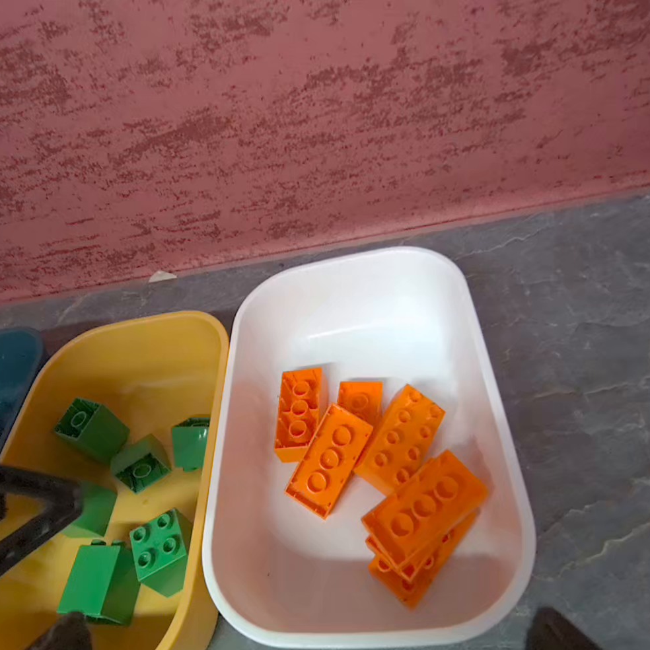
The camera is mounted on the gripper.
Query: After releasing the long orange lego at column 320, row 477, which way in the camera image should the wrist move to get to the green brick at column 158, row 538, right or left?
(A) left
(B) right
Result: (A) left
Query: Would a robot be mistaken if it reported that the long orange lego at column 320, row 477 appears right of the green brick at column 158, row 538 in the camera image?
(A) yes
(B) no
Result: (B) no
